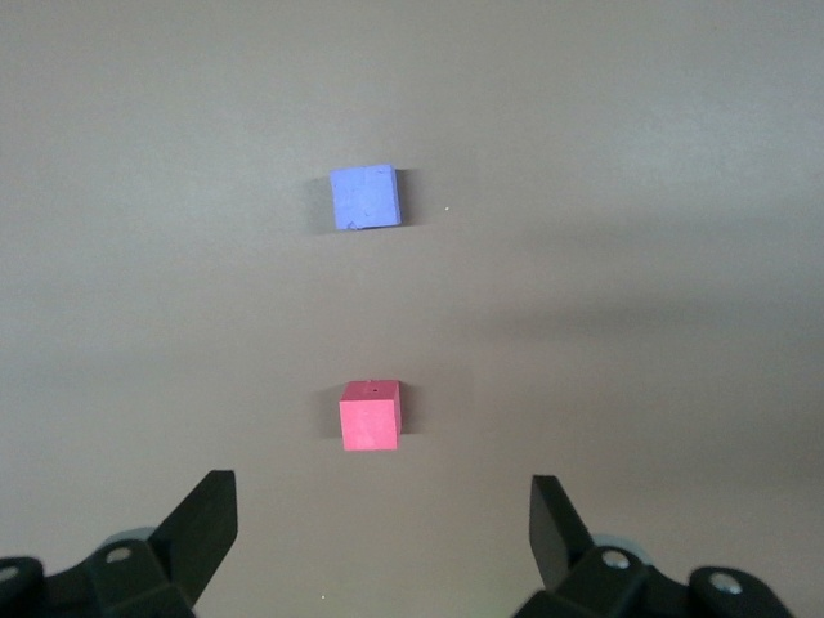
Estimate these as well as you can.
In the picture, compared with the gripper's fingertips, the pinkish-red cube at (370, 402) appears higher.
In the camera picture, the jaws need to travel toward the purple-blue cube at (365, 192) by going up.
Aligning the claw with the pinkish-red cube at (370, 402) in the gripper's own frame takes 4.0 cm left and 6.6 cm down.
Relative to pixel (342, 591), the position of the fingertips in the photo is higher.
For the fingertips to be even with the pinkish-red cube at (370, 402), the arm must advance 37.2 cm.
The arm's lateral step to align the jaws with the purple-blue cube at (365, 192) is 4.1 cm left.
